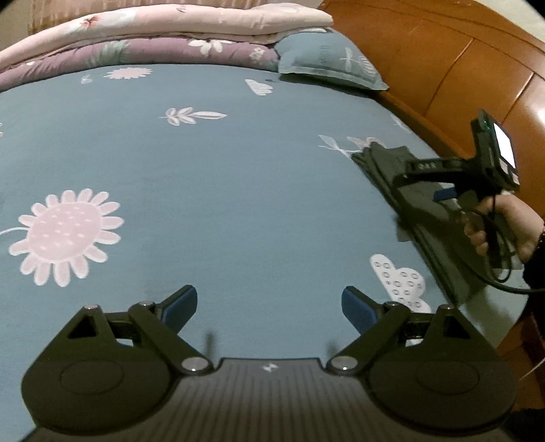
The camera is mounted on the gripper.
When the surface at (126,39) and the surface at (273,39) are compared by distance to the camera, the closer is the surface at (126,39).
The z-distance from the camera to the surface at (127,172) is 11 in.
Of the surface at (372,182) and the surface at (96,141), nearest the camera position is the surface at (96,141).
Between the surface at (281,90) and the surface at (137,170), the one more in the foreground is the surface at (137,170).
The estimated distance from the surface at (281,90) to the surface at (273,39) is 13 in.
